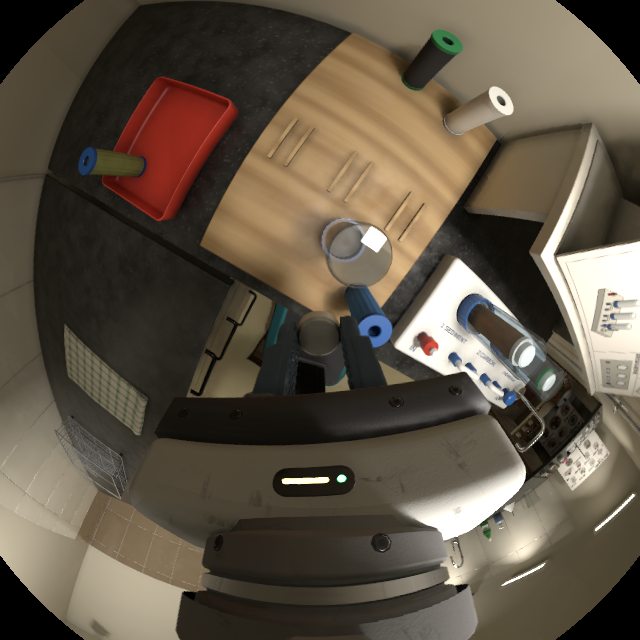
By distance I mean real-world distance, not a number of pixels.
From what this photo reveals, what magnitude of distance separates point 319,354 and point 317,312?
29 mm

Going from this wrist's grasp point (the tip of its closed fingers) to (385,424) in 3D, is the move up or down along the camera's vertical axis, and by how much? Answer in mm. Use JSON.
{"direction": "down", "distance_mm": 21}

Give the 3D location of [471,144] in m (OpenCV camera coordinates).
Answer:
(0.235, -0.272, 0.247)

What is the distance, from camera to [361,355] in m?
0.114

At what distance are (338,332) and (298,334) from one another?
0.086 feet

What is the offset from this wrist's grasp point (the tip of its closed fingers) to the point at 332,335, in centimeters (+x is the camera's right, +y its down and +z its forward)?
(0.9, 0.2, -0.8)

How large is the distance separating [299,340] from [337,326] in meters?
0.027

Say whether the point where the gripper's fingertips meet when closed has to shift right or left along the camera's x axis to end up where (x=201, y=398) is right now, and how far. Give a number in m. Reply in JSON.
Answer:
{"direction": "left", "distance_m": 0.042}

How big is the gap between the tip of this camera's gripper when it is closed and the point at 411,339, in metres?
0.233

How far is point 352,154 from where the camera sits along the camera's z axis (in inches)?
10.31

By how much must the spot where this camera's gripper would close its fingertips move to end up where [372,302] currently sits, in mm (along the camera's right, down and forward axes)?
(62, -28, 109)

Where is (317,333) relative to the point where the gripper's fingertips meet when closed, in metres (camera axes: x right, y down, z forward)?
(-0.001, 0.001, -0.009)

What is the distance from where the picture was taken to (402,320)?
0.366m

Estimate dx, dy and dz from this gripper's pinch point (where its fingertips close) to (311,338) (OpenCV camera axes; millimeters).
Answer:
(-5, 4, -8)

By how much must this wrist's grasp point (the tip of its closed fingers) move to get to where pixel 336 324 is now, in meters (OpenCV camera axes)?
(0.011, -0.005, -0.010)

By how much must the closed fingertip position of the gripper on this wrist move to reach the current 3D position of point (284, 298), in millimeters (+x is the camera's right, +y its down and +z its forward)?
(-54, -41, 204)

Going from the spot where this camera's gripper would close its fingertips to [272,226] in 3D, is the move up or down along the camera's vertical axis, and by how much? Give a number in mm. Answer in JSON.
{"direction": "up", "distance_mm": 137}

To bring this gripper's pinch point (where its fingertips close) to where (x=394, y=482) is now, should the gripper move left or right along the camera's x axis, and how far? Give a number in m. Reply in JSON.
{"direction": "right", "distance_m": 0.017}

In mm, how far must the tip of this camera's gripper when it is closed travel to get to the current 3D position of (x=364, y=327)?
91

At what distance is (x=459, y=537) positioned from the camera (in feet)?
4.492
